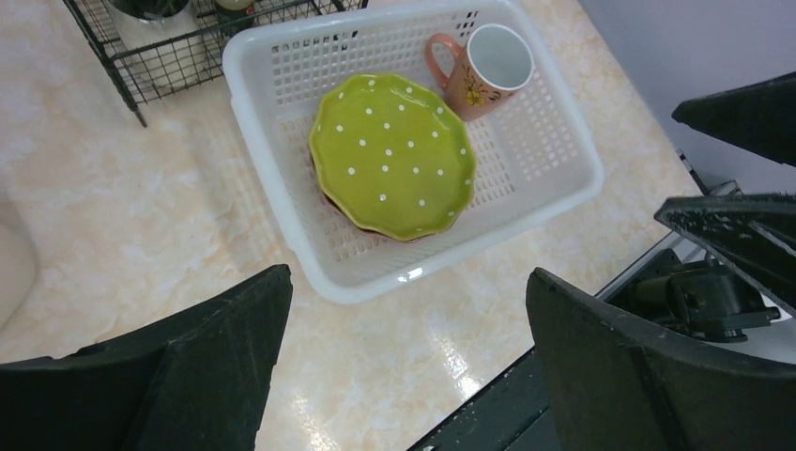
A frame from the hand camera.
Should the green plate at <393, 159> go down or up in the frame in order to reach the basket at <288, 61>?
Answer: Up.
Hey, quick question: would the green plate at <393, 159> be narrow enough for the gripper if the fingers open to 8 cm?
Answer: No.
